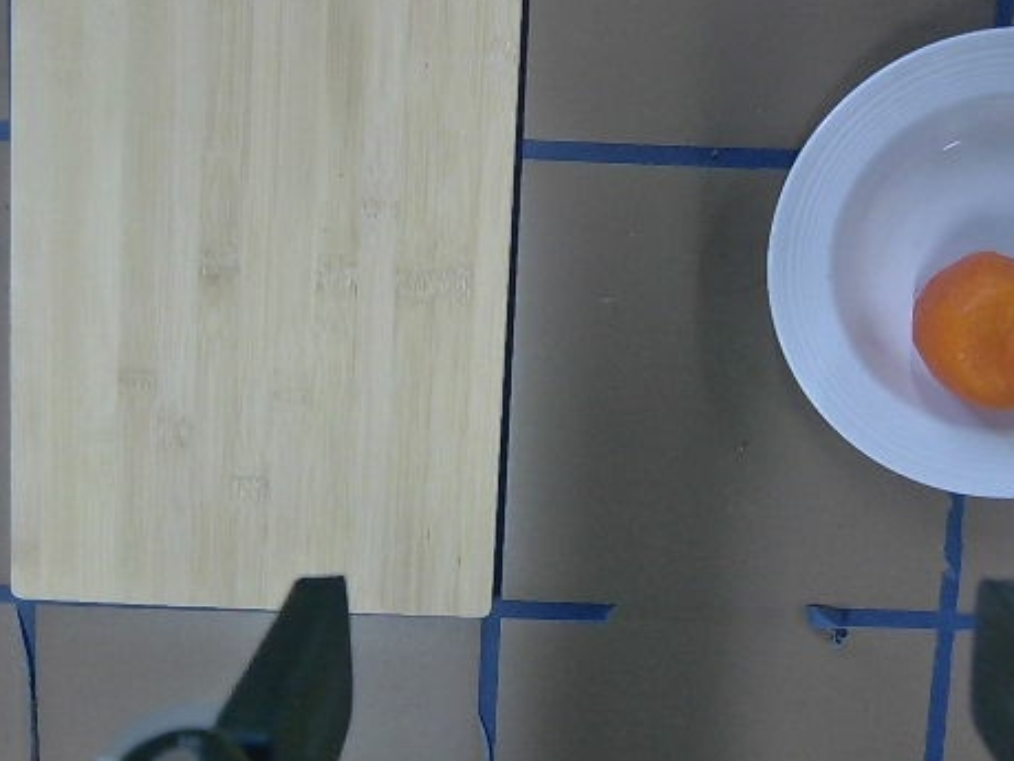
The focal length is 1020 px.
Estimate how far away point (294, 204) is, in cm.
50.0
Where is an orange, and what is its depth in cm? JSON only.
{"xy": [1001, 331], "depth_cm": 46.9}
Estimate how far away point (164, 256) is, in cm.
50.2
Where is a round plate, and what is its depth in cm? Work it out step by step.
Pixel: (1006, 140)
Opposite edges: (1005, 29), (1005, 495)
Size in the image = 495 - 29 = 466 px
Real size ~ 22.8 cm
Distance from the camera = focal length * real size / size in the image = 1020 * 22.8 / 466 = 49.9 cm
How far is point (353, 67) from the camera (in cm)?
49.4
